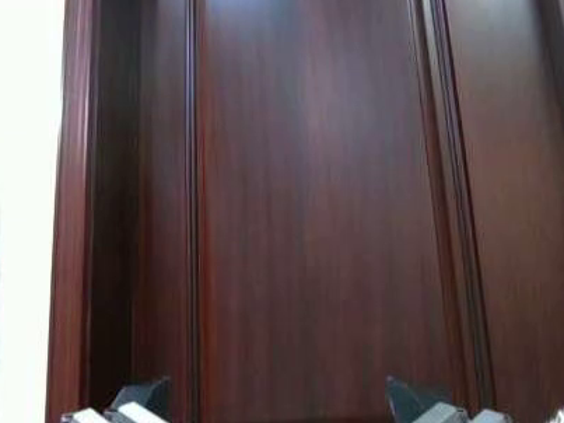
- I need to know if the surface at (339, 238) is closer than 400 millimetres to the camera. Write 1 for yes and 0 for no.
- 0
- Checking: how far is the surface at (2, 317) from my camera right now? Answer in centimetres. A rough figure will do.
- approximately 82 centimetres
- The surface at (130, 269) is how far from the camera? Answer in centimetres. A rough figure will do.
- approximately 80 centimetres
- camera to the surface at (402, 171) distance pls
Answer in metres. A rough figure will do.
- approximately 0.65 metres
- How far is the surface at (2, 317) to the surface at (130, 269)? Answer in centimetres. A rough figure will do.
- approximately 27 centimetres
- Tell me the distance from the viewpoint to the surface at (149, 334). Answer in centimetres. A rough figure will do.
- approximately 78 centimetres
